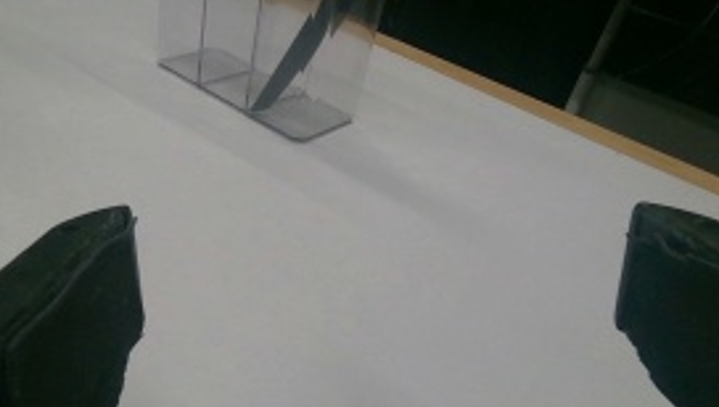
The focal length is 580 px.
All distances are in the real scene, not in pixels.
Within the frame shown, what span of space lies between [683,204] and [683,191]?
0.021 meters

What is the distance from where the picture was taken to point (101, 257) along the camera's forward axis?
75mm

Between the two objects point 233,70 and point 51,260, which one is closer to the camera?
point 51,260

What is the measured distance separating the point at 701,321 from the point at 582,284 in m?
0.212

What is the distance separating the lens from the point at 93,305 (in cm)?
7.2

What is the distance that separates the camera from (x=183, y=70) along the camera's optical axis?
0.358 meters

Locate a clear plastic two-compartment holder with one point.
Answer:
(268,9)

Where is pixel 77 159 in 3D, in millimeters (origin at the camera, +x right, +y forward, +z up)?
(-133, 263, 21)

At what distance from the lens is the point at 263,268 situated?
23.5 cm

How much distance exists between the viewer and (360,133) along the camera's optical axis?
35.8cm

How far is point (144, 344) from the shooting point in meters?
0.189

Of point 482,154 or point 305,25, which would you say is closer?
point 305,25

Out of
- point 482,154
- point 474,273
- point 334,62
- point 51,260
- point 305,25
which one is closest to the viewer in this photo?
point 51,260

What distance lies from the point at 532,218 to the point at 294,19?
0.168 m

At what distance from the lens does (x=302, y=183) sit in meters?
0.295

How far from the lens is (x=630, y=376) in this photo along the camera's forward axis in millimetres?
236

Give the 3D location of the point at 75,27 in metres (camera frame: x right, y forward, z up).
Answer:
(-0.197, 0.386, 0.122)

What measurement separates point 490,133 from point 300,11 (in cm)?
17.2
